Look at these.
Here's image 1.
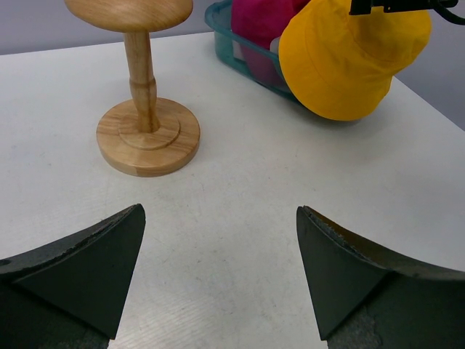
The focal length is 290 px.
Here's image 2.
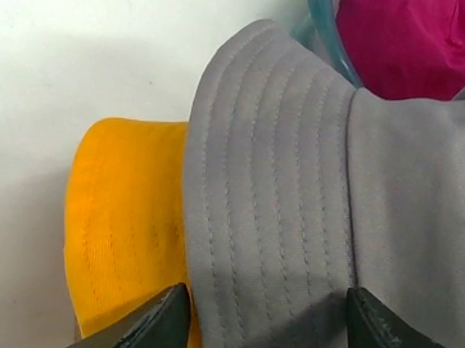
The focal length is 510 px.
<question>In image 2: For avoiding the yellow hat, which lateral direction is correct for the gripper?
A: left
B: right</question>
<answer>B</answer>
